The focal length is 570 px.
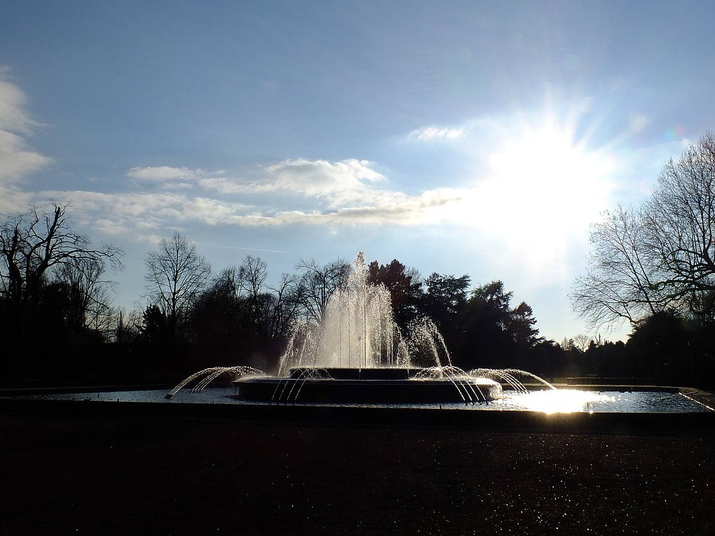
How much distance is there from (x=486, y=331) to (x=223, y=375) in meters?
22.3

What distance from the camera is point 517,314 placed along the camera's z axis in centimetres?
5647

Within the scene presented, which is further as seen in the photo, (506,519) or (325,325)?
(325,325)

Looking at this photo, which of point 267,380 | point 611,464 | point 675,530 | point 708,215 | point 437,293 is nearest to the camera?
point 675,530

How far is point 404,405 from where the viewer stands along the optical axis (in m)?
13.2

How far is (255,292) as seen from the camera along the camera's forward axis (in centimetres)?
5639

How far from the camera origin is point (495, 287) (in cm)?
5012

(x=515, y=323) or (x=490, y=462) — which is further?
(x=515, y=323)

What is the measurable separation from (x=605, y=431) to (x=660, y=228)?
850 inches

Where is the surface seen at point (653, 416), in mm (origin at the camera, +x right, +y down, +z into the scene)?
(5103, 2561, 9722)

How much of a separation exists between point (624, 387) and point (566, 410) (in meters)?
9.67

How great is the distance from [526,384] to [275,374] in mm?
18044

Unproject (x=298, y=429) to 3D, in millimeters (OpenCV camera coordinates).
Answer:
(-1017, 2804, 9887)

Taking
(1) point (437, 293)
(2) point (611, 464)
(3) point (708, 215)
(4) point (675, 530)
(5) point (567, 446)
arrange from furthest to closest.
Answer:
(1) point (437, 293)
(3) point (708, 215)
(5) point (567, 446)
(2) point (611, 464)
(4) point (675, 530)

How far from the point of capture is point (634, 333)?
3237 centimetres

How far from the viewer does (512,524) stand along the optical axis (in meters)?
4.68

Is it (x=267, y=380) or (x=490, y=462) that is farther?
(x=267, y=380)

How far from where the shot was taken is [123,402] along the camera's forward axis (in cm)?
1233

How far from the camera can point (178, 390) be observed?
1942cm

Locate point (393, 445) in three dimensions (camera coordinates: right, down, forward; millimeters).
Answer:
(530, 2601, 8325)

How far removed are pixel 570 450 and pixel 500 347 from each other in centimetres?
3615

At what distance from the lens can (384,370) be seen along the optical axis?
54.3 ft

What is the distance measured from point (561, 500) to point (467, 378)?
35.5ft
